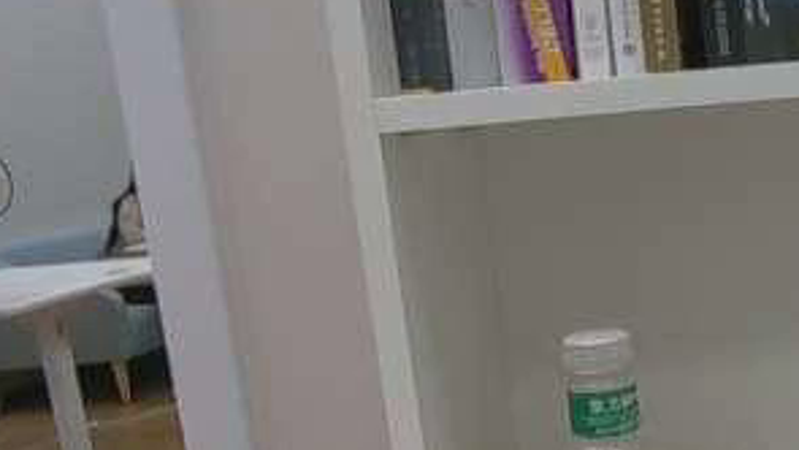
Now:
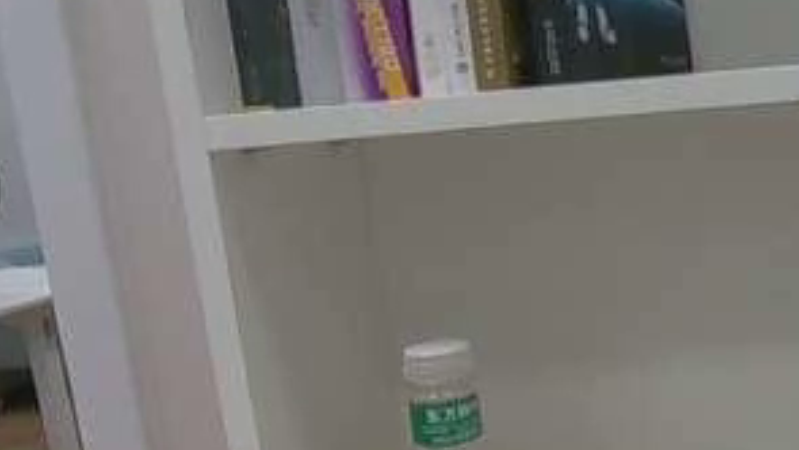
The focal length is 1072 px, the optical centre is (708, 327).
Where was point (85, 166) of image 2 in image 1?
[194, 155]
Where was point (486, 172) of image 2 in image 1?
[607, 160]
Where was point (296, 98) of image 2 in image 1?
[449, 81]
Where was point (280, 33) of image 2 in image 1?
[435, 15]
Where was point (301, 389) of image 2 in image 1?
[448, 379]
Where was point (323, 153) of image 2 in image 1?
[470, 138]
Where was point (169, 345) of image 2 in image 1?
[276, 338]
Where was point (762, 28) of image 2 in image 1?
out of view
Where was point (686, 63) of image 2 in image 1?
out of view
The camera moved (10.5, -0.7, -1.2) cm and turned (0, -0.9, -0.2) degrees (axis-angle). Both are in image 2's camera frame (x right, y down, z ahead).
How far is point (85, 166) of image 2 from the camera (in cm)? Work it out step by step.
In image 1: (194, 155)
Lens distortion: small
Corrected for the turn = (194, 155) rotated by (0, 0.9, 0.2) degrees = (215, 155)
Shift in x = 215 - 85 = 130 px
Pixels from centre = 215 - 708 = -493 px
Depth = (focal length · move right - pixels from centre · move ahead) / shift = (1072 · 10.5 - (-493) · (-1.2)) / 130 = (11256 - 591.6) / 130 = 10664.4 / 130 = 82.0 cm
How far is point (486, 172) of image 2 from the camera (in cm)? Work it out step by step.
In image 1: (607, 160)
Lens distortion: small
Corrected for the turn = (607, 160) rotated by (0, 0.9, 0.2) degrees = (625, 160)
Shift in x = 625 - 486 = 139 px
Pixels from centre = 625 - 708 = -83 px
Depth = (focal length · move right - pixels from centre · move ahead) / shift = (1072 · 10.5 - (-83) · (-1.2)) / 139 = (11256 - 99.6) / 139 = 11156.4 / 139 = 80.3 cm
